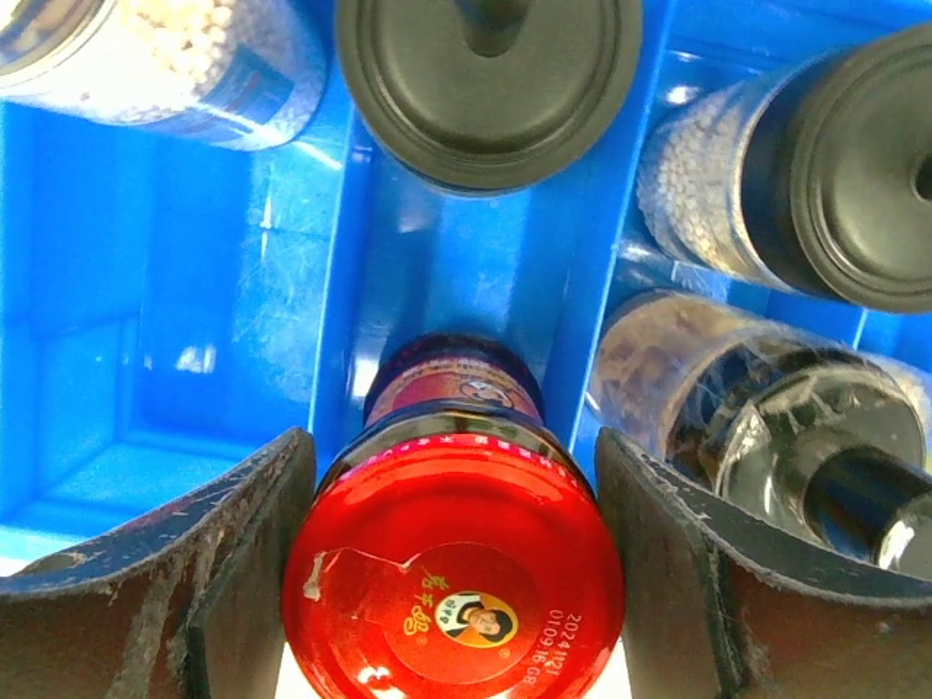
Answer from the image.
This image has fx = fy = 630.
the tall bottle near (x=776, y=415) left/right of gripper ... right
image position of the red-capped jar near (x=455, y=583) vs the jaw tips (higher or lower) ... lower
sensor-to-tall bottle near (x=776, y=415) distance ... 14.4 centimeters
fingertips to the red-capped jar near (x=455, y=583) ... 5.5 centimeters
